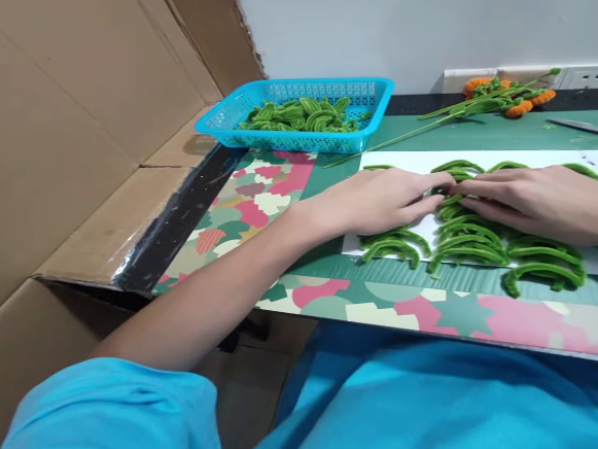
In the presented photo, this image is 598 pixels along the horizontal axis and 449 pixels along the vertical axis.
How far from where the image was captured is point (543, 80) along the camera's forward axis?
0.428 metres

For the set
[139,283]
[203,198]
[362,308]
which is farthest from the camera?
[203,198]

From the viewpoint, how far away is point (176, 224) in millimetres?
436

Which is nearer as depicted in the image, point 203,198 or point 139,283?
point 139,283

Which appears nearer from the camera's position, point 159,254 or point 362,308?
point 362,308

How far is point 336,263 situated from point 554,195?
21.2 cm

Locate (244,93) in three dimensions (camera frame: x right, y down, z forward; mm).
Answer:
(-101, -316, 557)

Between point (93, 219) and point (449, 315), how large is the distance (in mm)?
444

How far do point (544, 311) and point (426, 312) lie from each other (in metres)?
0.093

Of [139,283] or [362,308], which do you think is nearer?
[362,308]

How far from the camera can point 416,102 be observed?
53.0 cm

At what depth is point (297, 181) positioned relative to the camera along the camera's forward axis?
1.437ft

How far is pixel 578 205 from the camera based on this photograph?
25.7 centimetres

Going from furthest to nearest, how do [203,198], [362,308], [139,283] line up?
[203,198] > [139,283] > [362,308]

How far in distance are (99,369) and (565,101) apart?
714 millimetres

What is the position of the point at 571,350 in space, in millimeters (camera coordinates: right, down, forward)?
(201, 120, 261)

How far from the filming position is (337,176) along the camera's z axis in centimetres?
43.5

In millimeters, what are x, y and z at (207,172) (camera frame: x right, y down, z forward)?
(-136, -104, 493)

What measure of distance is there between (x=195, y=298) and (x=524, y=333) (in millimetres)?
261

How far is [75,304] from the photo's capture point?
1.572 feet

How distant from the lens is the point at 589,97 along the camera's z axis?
451 millimetres

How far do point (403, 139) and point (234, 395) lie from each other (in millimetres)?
1006

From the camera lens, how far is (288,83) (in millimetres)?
548
